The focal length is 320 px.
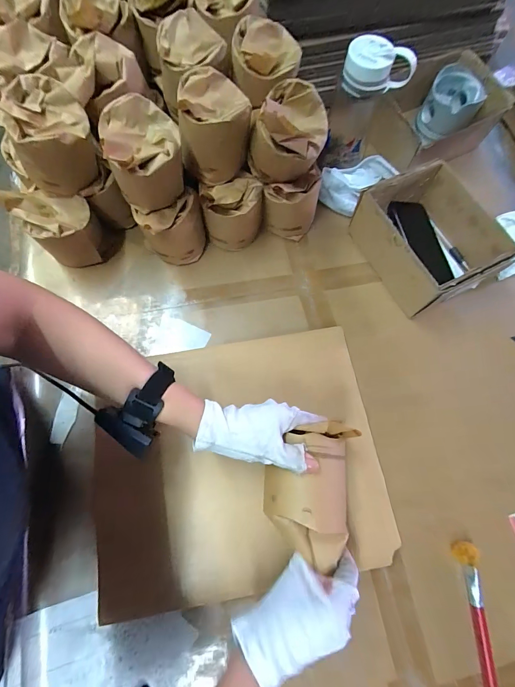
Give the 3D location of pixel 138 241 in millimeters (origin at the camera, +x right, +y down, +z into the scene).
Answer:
(-206, -176, 550)

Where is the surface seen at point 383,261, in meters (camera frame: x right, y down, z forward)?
(0.199, -0.128, 0.501)

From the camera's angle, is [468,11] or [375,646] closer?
[375,646]

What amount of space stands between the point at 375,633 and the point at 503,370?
413 mm

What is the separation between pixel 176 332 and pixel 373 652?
491 mm

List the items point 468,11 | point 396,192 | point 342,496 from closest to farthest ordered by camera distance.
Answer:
point 342,496 → point 396,192 → point 468,11

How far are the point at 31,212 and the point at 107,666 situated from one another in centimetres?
57.2

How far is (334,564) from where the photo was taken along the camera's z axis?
32.9cm

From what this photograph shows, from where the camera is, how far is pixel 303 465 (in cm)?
32.5

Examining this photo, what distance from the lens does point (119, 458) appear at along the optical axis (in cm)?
42.7

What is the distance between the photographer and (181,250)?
50.3 centimetres

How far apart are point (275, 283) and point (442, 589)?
0.477m

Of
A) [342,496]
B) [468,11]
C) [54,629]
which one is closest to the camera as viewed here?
[342,496]

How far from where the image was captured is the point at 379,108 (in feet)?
1.982

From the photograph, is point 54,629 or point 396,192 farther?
point 396,192

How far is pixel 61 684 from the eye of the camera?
0.367 m

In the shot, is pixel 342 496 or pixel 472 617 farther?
pixel 472 617

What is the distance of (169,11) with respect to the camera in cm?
41.6

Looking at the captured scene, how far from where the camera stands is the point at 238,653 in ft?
0.926

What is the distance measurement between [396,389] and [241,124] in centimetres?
41.4

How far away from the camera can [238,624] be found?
0.297 meters

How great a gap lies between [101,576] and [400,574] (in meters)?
0.376

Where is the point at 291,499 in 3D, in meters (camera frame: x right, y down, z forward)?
(0.035, 0.160, 0.327)
